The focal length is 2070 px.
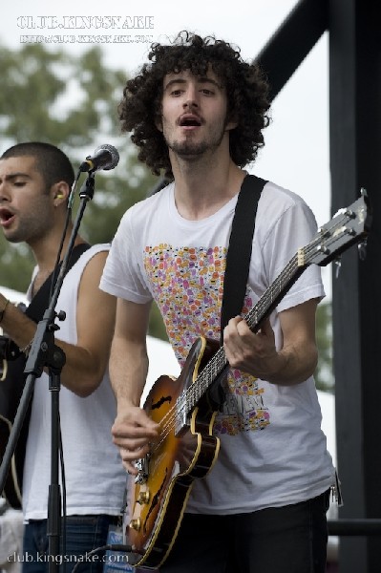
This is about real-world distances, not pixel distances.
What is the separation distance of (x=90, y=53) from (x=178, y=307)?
1431 inches

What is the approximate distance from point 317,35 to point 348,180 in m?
0.82

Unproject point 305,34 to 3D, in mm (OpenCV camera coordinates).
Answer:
(484, -1064, 8752)

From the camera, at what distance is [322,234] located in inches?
186

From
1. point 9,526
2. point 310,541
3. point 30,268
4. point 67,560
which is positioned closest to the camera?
point 310,541

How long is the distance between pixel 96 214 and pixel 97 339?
3016cm

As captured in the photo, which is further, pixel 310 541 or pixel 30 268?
pixel 30 268

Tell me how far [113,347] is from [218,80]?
0.92 metres

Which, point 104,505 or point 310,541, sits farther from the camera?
point 104,505

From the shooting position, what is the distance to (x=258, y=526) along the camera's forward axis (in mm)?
5418

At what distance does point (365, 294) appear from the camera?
8.24 meters

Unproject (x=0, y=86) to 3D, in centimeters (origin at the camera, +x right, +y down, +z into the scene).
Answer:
(-372, -392, 4053)

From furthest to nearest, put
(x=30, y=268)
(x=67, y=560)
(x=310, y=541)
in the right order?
(x=30, y=268) > (x=67, y=560) > (x=310, y=541)

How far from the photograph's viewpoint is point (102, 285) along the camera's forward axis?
21.2 ft

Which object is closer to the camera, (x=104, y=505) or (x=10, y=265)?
(x=104, y=505)

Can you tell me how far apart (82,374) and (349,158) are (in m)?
2.04

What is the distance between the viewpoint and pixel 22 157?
7.89 meters

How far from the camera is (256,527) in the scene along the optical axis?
543 cm

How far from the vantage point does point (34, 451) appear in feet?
22.8

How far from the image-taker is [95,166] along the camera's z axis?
20.2ft

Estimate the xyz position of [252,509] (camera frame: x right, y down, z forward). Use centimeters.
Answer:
(16, 59, 546)

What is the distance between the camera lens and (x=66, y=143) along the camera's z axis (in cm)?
3811

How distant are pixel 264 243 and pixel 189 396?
466 mm
